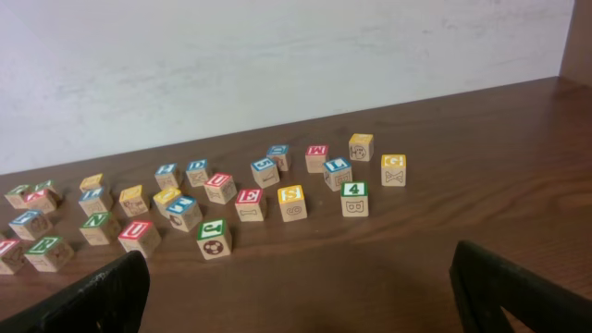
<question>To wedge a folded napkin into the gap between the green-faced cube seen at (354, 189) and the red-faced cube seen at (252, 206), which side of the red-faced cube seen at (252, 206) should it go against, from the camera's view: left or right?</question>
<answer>right</answer>
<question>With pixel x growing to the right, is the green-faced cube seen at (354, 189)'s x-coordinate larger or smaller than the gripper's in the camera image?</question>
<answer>larger</answer>
